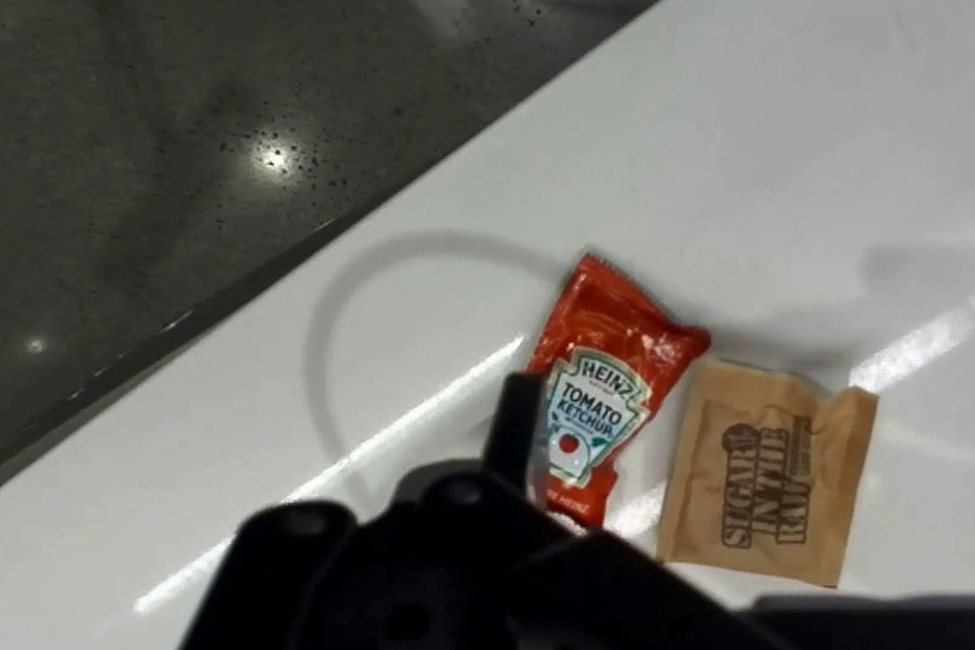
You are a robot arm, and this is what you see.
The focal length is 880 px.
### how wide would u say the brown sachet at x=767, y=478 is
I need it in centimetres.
5.0 cm

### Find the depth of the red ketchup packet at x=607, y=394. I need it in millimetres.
234 mm

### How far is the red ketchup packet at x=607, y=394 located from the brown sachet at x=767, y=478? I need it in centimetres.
4.9 cm

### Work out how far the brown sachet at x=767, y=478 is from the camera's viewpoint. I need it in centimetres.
23.6 cm

